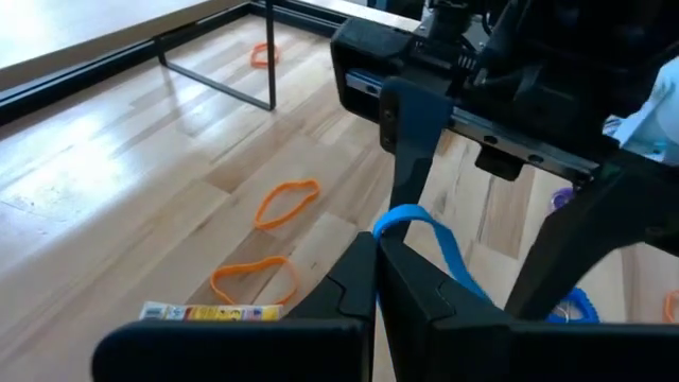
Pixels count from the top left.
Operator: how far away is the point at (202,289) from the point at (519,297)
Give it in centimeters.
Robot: roughly 22.6 centimeters
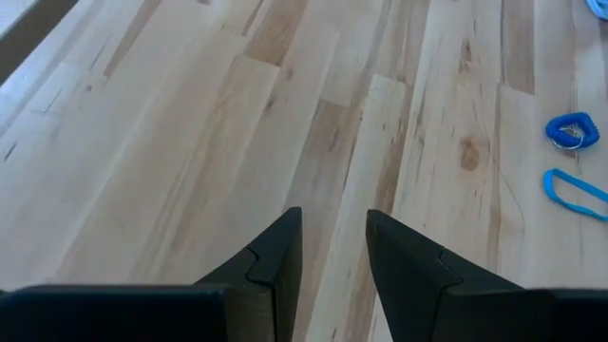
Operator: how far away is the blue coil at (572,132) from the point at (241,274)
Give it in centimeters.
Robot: roughly 39.3 centimeters
